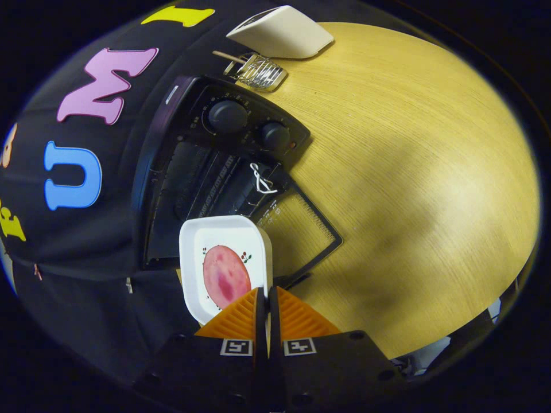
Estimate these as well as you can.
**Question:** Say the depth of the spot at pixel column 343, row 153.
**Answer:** 243 mm.

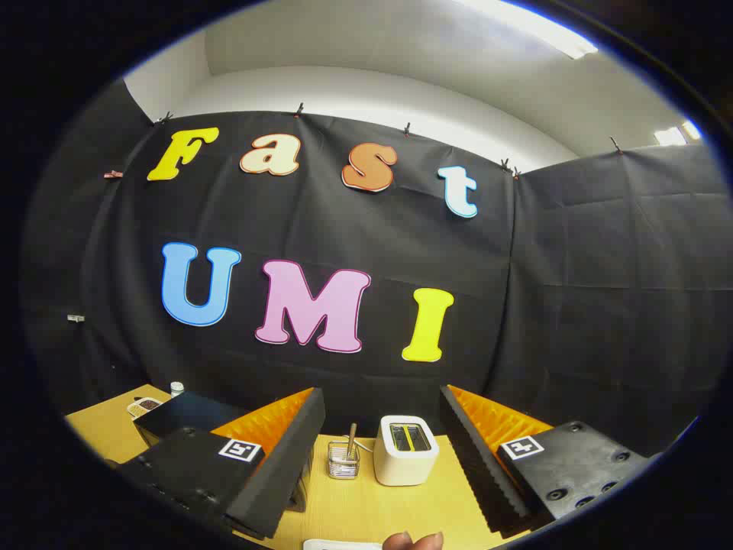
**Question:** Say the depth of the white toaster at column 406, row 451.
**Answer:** 403 mm.

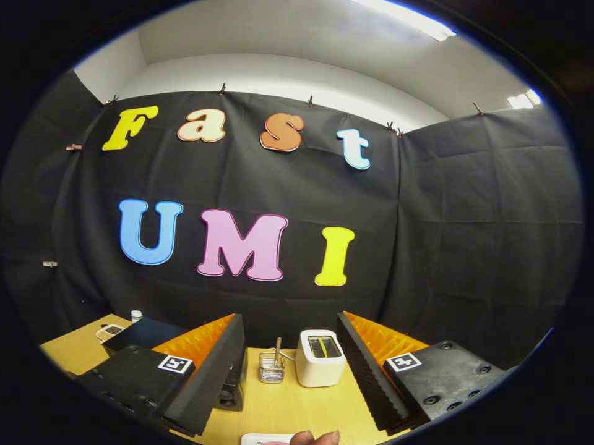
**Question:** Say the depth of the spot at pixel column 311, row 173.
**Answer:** 899 mm.

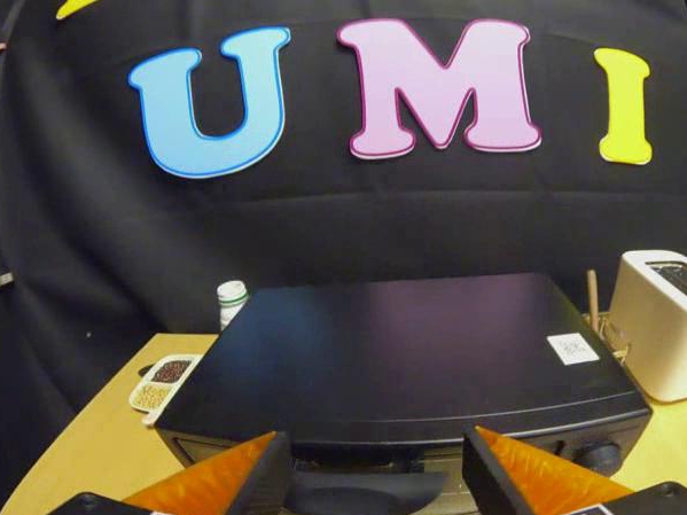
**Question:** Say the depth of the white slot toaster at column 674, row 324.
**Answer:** 314 mm.

